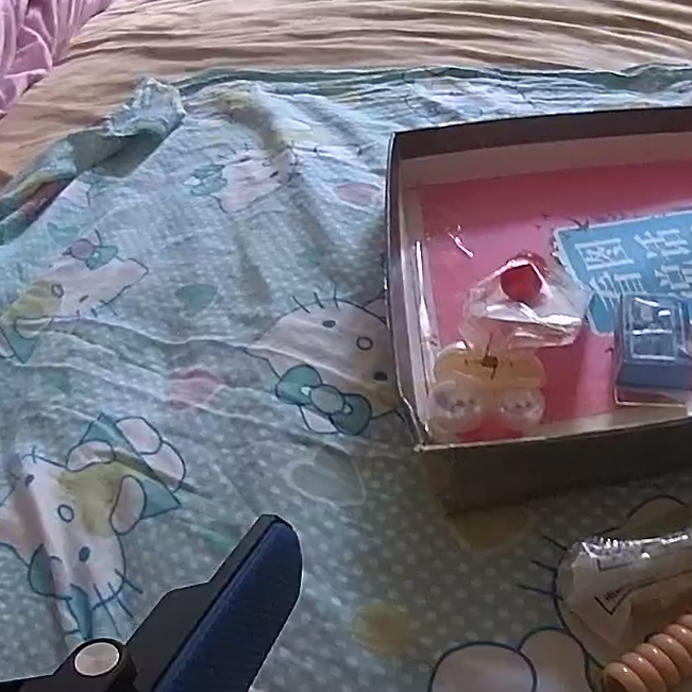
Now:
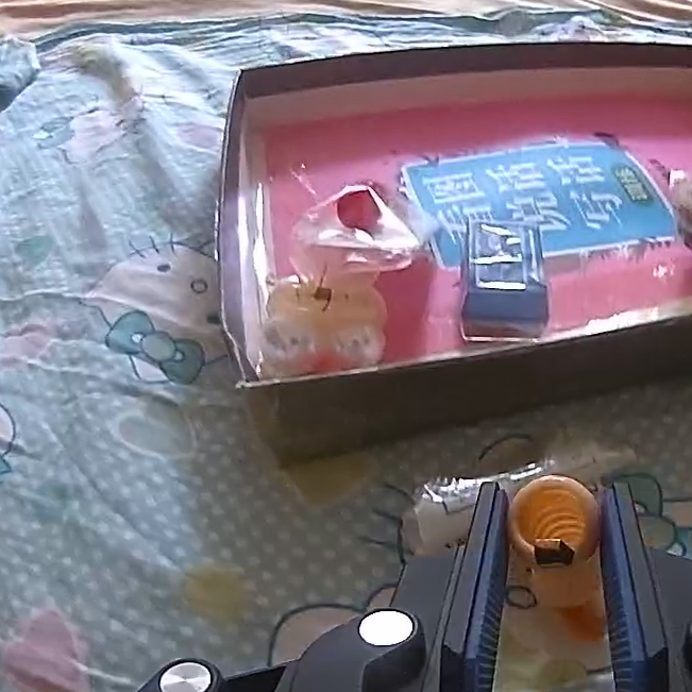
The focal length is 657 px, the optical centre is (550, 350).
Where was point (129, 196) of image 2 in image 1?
[289, 250]
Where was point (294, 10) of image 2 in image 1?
[436, 62]
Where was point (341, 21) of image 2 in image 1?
[484, 76]
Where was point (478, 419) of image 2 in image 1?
[629, 480]
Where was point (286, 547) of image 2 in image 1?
[450, 591]
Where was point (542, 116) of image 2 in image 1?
[684, 179]
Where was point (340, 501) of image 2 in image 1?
[501, 551]
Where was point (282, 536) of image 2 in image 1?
[446, 580]
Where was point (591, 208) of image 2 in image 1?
out of view
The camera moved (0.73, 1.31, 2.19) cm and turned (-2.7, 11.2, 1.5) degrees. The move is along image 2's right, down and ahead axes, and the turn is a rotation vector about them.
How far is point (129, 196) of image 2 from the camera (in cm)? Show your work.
Same point in image 1: (289, 250)
Lens distortion: too large to triangulate
Estimated depth ≈ 27.4 cm
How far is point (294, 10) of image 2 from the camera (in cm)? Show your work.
Same point in image 1: (436, 62)
Lens distortion: too large to triangulate
Estimated depth ≈ 46.4 cm
